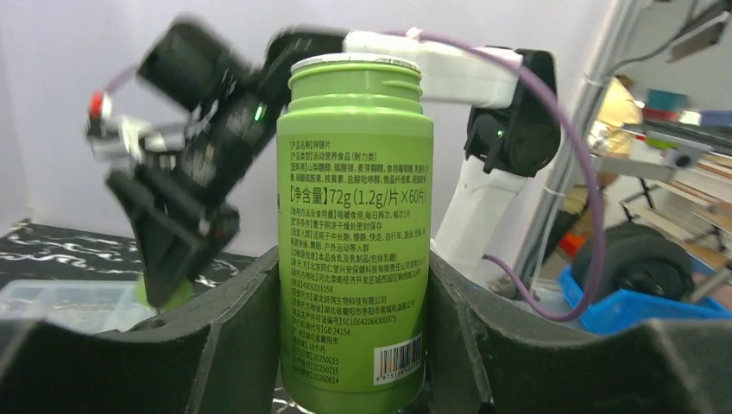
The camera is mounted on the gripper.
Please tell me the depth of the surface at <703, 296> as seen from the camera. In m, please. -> 0.713 m
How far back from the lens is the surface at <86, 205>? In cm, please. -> 76.2 cm
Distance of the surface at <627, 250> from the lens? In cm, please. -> 72.2 cm
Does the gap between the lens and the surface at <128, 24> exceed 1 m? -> no
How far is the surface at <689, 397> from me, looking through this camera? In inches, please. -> 1.2 in
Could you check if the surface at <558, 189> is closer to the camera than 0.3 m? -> no
